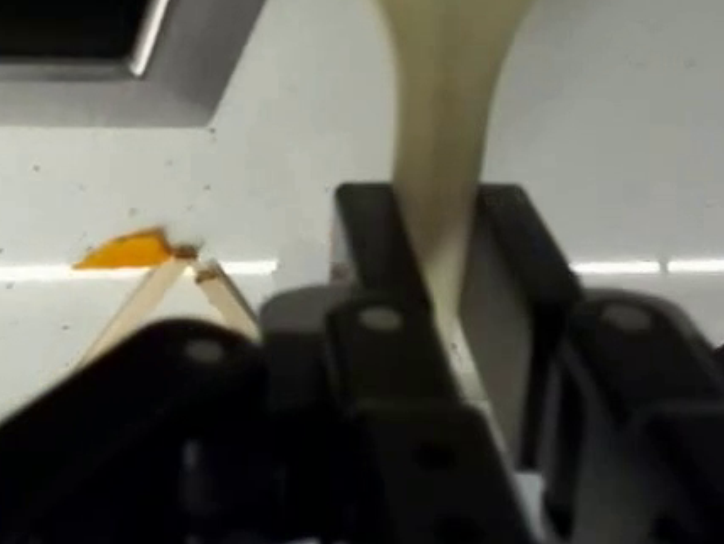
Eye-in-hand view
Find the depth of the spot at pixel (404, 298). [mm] 137 mm
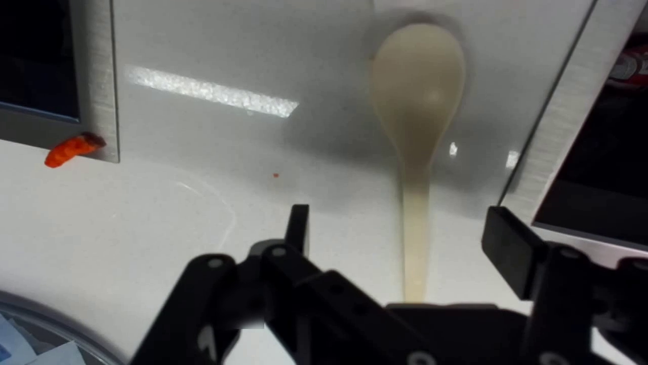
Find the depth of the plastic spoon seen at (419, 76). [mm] 145 mm
